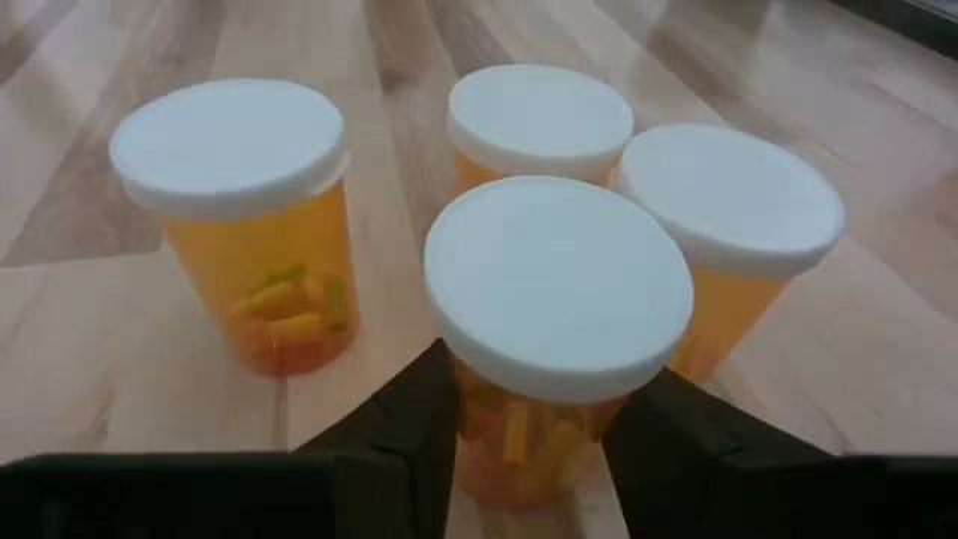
1. After rotating the image a quarter turn to the right, would the white-capped orange pill bottle located at (231, 156) sit below or above the white cap located at (560, 282)?
above
2. If the image is revealed gradually from the bottom up, which of the white-capped orange pill bottle located at (231, 156) or the white cap located at (560, 282) appears last?
the white-capped orange pill bottle
3. To make the white cap located at (560, 282) bump the white-capped orange pill bottle located at (231, 156) by a sideways shove, should the shove go leftward or rightward, as the camera sees it?
leftward
4. If the photo were read like a map with north at the top, which of the white cap located at (560, 282) or the white-capped orange pill bottle located at (231, 156) would be further north?
the white-capped orange pill bottle
